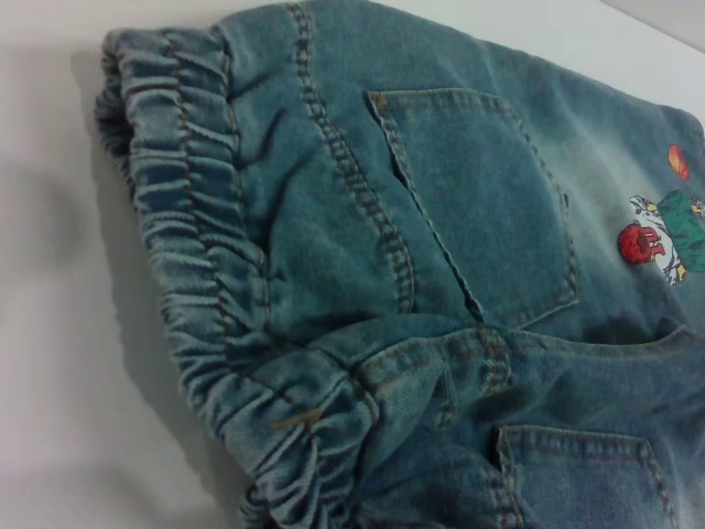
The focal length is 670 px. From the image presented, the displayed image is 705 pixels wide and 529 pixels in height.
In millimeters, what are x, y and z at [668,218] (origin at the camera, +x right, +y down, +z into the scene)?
(272, -42, 569)

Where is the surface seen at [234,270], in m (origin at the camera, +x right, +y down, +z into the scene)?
(-0.044, 0.001, 0.268)

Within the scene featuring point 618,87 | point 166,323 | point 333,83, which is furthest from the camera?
point 618,87

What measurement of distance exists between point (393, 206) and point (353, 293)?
60 mm

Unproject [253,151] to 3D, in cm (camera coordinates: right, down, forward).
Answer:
(-3.9, -5.0, 28.9)

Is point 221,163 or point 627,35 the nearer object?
point 221,163

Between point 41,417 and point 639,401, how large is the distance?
1.111 feet

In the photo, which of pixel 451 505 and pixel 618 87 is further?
pixel 618 87

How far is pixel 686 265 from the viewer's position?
0.557 metres

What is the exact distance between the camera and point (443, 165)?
389 mm

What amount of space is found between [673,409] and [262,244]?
12.25 inches

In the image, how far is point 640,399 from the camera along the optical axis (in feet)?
1.352

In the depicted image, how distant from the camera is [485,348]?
0.309 m

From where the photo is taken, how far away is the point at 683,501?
16.96 inches

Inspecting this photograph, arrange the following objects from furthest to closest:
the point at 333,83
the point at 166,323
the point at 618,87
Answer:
the point at 618,87
the point at 333,83
the point at 166,323

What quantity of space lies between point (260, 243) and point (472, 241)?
15.0 centimetres

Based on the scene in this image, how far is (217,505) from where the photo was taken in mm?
255

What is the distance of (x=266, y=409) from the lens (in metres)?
0.244

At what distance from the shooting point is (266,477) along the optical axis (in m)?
0.236

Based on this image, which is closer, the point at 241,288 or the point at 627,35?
the point at 241,288

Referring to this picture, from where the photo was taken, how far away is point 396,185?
0.344 metres

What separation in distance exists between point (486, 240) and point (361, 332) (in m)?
0.136

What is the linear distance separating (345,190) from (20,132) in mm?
140
